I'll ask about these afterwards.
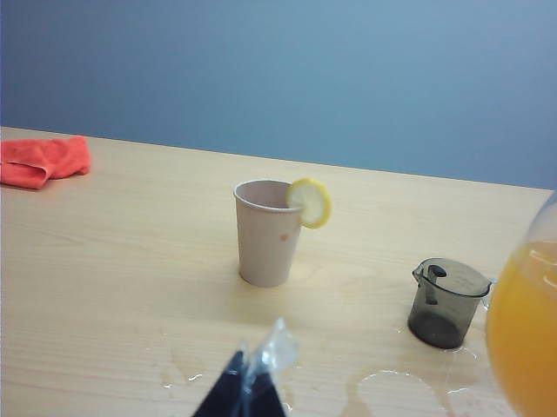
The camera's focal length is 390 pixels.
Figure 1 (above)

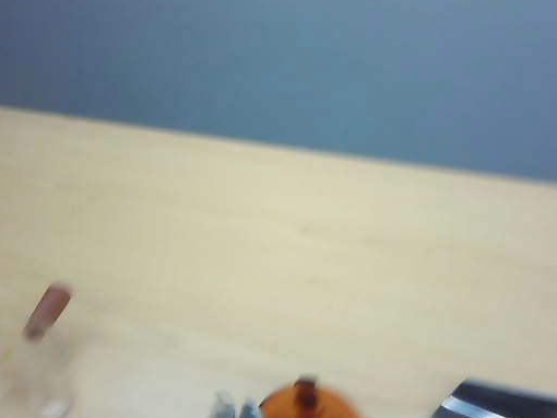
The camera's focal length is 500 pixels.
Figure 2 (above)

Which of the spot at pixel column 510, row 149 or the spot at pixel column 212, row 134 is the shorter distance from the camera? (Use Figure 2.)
spot at pixel column 510, row 149
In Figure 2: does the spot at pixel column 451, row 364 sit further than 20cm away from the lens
Yes.
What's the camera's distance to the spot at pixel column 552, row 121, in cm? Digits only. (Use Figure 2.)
57.9
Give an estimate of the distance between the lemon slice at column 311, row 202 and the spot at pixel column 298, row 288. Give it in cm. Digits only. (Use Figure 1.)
10.0
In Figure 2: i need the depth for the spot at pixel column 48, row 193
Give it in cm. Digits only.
58.9
